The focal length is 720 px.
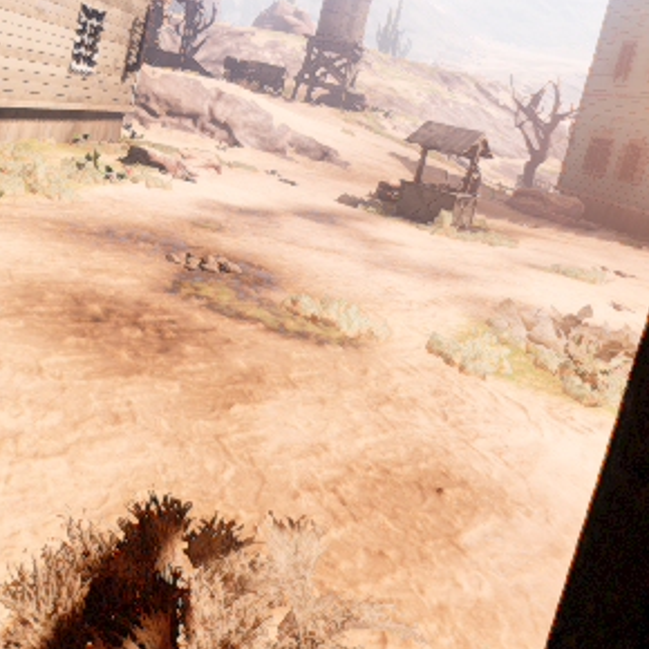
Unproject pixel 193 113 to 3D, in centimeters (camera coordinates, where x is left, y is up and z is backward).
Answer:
(473, 772, -2506)

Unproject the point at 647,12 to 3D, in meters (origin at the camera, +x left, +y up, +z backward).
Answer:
(-12.20, 12.08, -28.48)

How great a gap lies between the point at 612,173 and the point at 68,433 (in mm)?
29157

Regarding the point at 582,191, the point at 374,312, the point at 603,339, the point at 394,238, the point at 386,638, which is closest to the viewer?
the point at 386,638

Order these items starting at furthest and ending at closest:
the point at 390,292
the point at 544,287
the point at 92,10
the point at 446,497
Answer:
the point at 92,10
the point at 544,287
the point at 390,292
the point at 446,497

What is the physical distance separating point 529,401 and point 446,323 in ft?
6.36

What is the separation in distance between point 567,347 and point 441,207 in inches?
401

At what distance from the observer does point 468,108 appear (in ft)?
175

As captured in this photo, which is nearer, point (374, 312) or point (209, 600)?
point (209, 600)

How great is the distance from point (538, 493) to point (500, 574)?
116 cm

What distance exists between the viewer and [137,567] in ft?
8.87

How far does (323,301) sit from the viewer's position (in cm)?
810

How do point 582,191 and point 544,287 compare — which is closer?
point 544,287

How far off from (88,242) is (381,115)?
37563 mm

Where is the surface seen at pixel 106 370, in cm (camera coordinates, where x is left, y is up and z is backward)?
(156, -32, -507)

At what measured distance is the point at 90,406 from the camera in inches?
178

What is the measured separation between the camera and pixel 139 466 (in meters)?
4.07

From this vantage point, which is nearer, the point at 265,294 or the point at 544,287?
the point at 265,294

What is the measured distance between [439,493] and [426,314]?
14.1 feet

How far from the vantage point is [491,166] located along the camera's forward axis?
49049 millimetres

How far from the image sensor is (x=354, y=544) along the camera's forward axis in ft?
13.3

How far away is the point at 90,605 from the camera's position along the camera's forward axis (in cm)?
258

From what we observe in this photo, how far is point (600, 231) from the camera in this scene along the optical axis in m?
27.5
